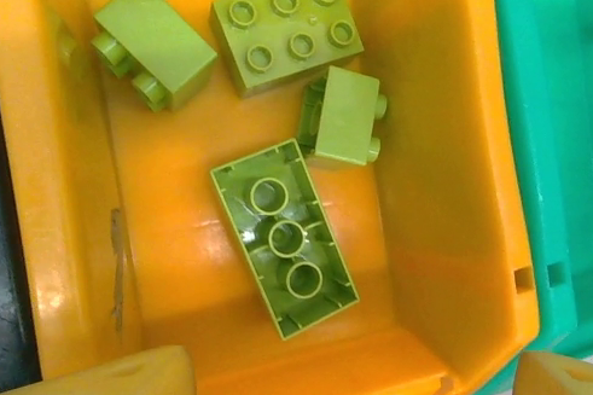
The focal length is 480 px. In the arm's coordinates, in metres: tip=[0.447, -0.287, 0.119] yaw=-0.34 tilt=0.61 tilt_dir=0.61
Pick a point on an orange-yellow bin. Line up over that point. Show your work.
Orange-yellow bin: at (455, 208)
Where the gripper would land: (269, 305)
Error right in the image ~ 0.050 m
Error up in the image ~ 0.033 m
Image right, in the arm's axes = (cos(yaw), sin(yaw)) = (cos(-0.34), sin(-0.34)) = (0.943, -0.333)
Image up, in the arm's axes = (-sin(yaw), cos(yaw)) = (0.333, 0.943)
Move = error right * image right + error up * image up = 0.050 * (0.943, -0.333) + 0.033 * (0.333, 0.943) = (0.058, 0.014) m
Target = tip + move = (0.447, -0.287) + (0.058, 0.014) = (0.505, -0.273) m
Distance to move = sqrt(0.058**2 + 0.014**2) = 0.060 m
Lined up to begin with (within 0.02 m)? 0.060 >= 0.02, so no
